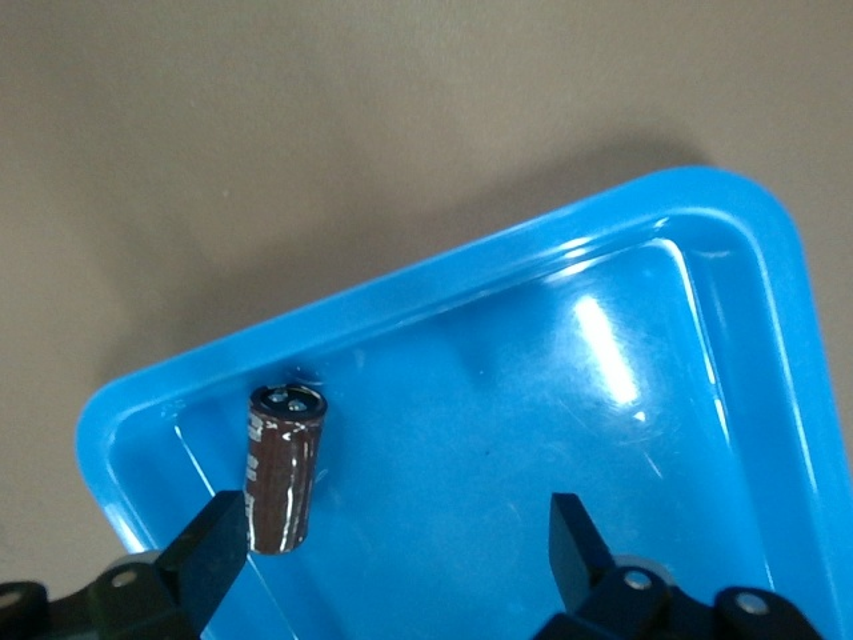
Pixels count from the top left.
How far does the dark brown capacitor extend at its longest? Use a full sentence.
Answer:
At full length, the dark brown capacitor measures close to 7 cm.
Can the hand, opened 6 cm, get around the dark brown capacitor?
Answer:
Yes.
